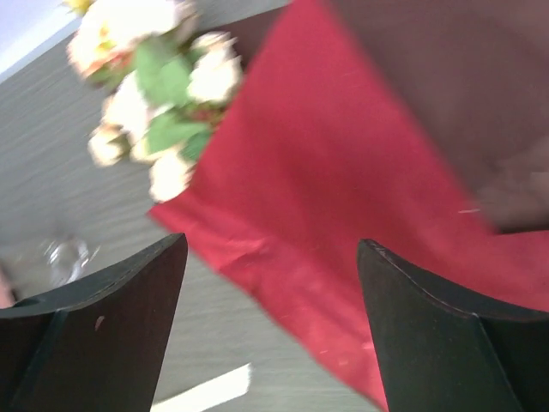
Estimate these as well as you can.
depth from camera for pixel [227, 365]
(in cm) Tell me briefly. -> The z-distance from the camera to pixel [227, 365] is 35.8cm.
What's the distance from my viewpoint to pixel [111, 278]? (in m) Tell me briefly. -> Relative to the camera, pixel [111, 278] sits at a depth of 0.094m.
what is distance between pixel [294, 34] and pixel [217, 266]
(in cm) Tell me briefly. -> The segment joining pixel [294, 34] and pixel [217, 266] has a length of 22.9cm.
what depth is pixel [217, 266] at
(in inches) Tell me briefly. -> From the lens, pixel [217, 266] is about 13.5in away.
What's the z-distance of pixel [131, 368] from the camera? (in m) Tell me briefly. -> The range from the camera to pixel [131, 368] is 0.096m.
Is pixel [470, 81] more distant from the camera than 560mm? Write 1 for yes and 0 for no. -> 0
